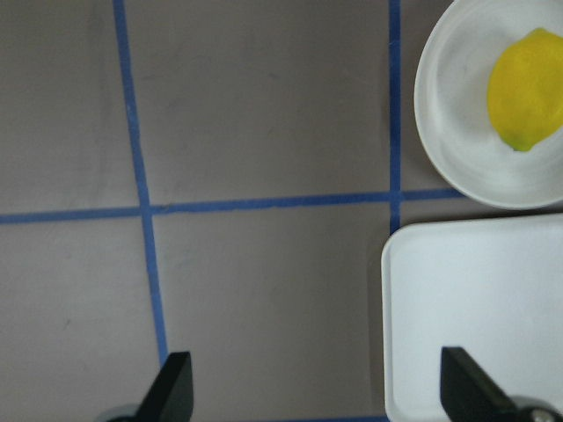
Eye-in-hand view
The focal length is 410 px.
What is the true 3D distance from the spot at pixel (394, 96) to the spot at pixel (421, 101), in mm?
Around 27 mm.

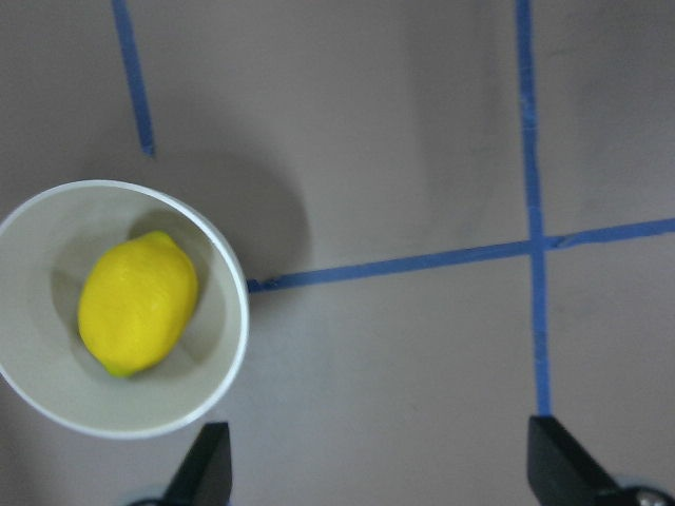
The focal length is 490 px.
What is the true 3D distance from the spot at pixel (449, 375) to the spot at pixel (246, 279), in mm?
Around 159 mm.

